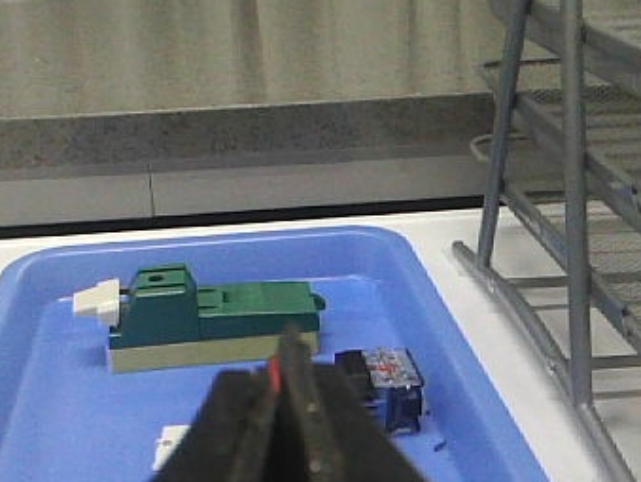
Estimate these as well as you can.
What's nearer the camera in this picture, the spot at (553, 369) or the spot at (328, 140)?
The spot at (553, 369).
Please determine how far apart the spot at (418, 384) and the spot at (57, 288) are.
0.267 m.
Along the viewing direction, how far away is the spot at (418, 384)?
0.456 m.
dist the spot at (466, 395) to the spot at (121, 363)?
0.194 m.
Does the camera see the spot at (490, 462) from a shorter distance than the spot at (57, 288)?
Yep.
What's the range from the camera to the spot at (466, 395)?
0.450 m.
From where this photo was taken, how far away is the spot at (121, 363)?
0.520 m.
